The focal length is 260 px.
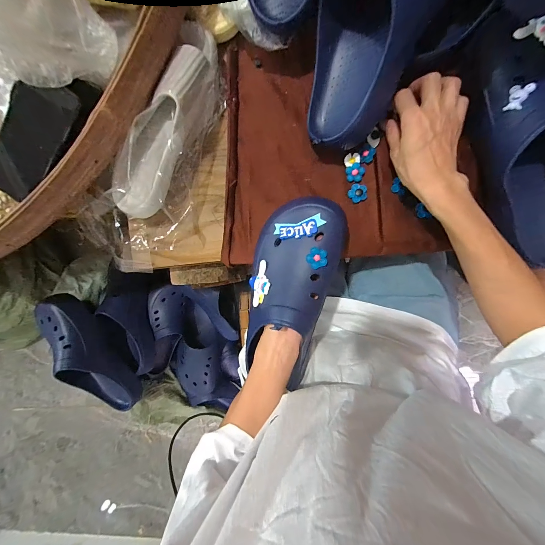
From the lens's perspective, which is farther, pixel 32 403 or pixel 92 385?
pixel 32 403

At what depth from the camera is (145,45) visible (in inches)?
11.63

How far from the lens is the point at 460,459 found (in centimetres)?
22.8

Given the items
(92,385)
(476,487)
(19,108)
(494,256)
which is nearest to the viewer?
(476,487)

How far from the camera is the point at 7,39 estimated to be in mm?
270

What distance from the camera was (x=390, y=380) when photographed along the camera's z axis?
1.247 ft

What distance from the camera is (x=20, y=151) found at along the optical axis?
0.363 metres

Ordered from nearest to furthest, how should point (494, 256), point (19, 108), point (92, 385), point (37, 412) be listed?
point (494, 256), point (19, 108), point (92, 385), point (37, 412)

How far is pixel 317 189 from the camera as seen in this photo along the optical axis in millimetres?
379

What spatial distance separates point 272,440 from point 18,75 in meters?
0.466

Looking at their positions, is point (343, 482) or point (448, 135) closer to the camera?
point (343, 482)

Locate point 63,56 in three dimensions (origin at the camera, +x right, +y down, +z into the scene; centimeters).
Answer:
(-25.6, -26.4, 32.1)

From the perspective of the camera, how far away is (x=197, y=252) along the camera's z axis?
40.9 centimetres

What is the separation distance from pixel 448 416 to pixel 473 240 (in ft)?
0.639

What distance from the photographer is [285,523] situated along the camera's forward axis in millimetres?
191

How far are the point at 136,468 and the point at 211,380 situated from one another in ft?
3.225

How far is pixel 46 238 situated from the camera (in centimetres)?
104.5

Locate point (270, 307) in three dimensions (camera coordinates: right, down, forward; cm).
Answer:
(-0.2, 4.2, 31.9)

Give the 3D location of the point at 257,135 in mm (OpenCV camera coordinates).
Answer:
(-22, -204, 390)

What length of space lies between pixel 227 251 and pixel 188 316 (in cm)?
40.0

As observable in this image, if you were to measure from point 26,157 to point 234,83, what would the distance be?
0.314 m

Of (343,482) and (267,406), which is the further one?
(267,406)

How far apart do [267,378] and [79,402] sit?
143.3 centimetres
